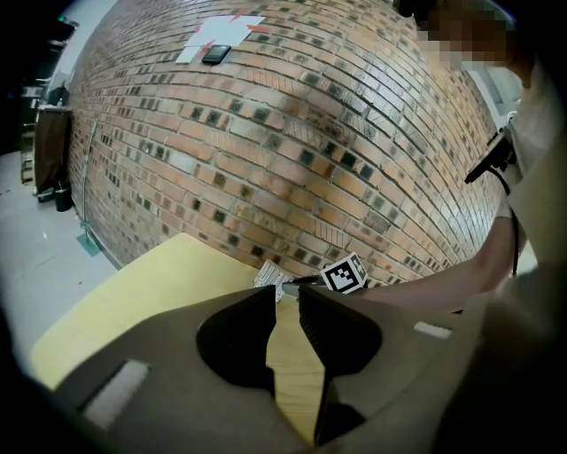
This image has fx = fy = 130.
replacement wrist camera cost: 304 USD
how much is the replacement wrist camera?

304 USD

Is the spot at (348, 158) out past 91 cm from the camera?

no

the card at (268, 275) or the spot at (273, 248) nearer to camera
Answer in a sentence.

Comparing how far the card at (268, 275) and the spot at (273, 248) are from the camera, the nearer is the card at (268, 275).

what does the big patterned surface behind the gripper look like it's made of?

It looks like brick, or a brick-patterned covering.

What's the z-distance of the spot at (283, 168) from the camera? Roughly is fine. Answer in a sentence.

Measured from the camera, the spot at (283, 168) is 39 cm away.

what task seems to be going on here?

It's not clear, but someone seems to be working with a gripper over a table.

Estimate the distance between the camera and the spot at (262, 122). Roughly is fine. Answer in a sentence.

The z-distance from the camera to the spot at (262, 122) is 35 cm.

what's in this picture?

A fisheye view past dark gripper jaws shows a pale yellow surface, a brick-patterned wall, a black-and-white square marker and part of a person's arm.

